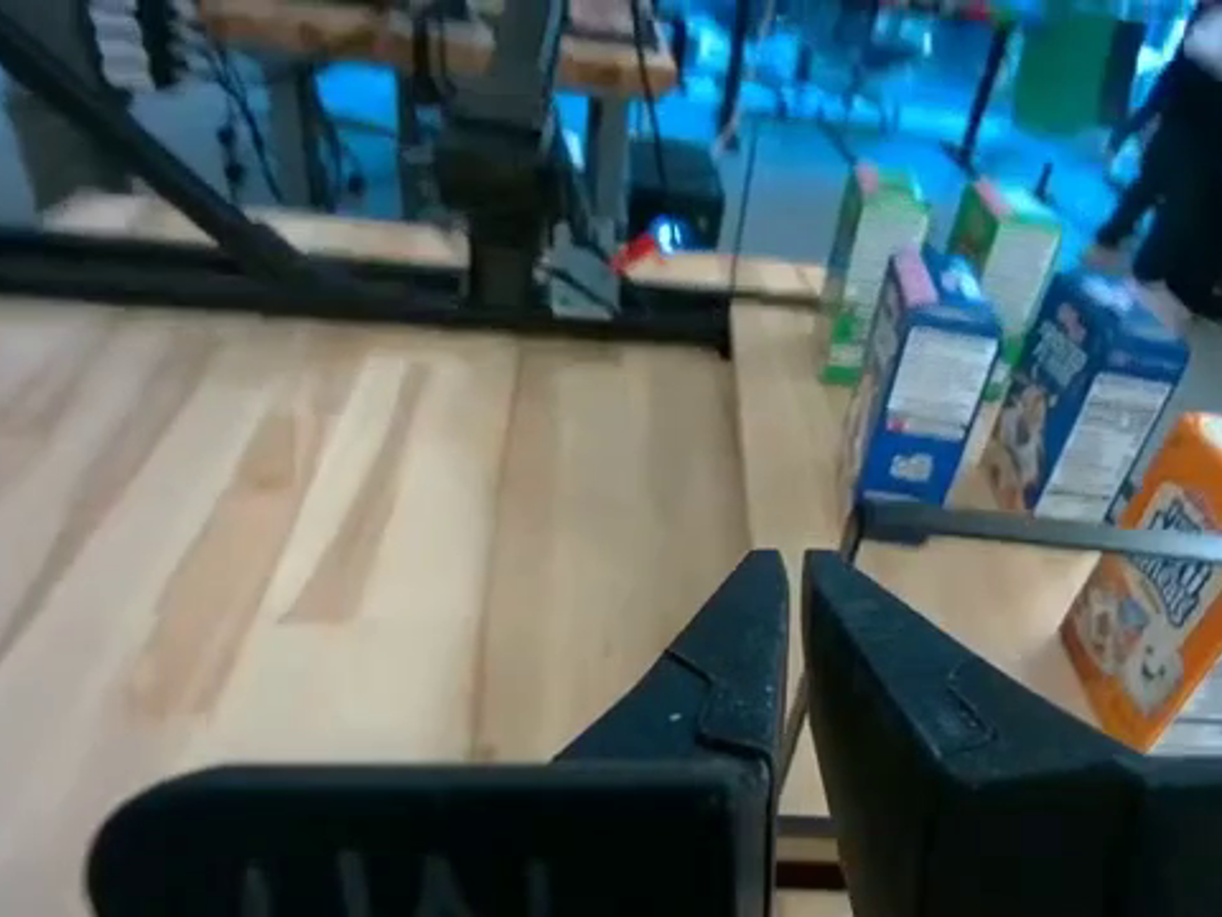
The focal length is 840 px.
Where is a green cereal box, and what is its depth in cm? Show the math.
Pixel: (879, 215)
Edge pixels: (844, 383), (895, 170)
Size in pixels = sqrt((895 - 844)**2 + (383 - 170)**2) = 219 px
Real size ~ 13.0 cm
Depth = focal length * real size / size in pixels = 840 * 13.0 / 219 = 49.9 cm
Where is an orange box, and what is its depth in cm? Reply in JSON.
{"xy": [1190, 635], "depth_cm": 29.2}
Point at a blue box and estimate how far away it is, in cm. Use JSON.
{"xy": [935, 332], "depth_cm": 35.5}
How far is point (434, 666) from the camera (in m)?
0.366
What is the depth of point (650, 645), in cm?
39.5
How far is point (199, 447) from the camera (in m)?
0.459
